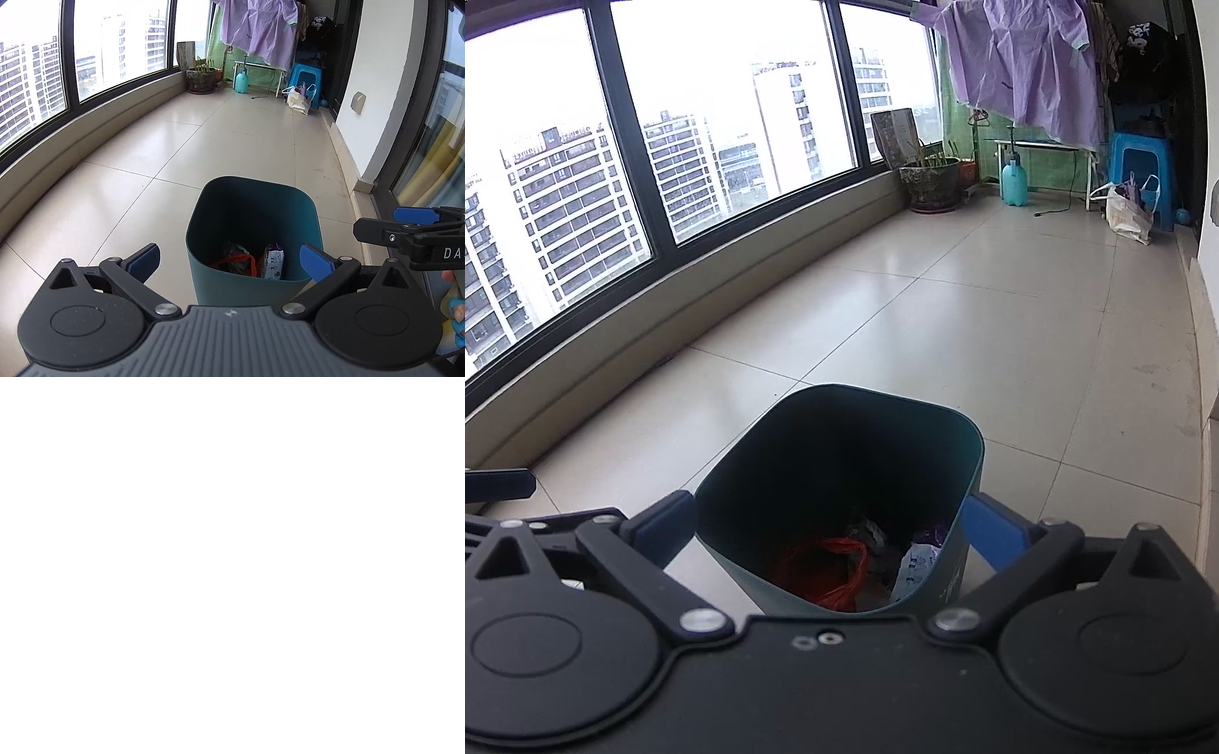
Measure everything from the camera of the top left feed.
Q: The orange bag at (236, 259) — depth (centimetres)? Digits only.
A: 46.7
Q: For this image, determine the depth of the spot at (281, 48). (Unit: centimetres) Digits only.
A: 161.0
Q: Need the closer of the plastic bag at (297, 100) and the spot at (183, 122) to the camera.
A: spot at (183, 122)
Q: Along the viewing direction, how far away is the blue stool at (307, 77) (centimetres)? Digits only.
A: 173.5
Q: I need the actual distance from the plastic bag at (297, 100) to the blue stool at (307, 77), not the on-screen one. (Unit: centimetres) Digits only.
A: 33.4
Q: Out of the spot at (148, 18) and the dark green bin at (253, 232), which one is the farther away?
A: spot at (148, 18)
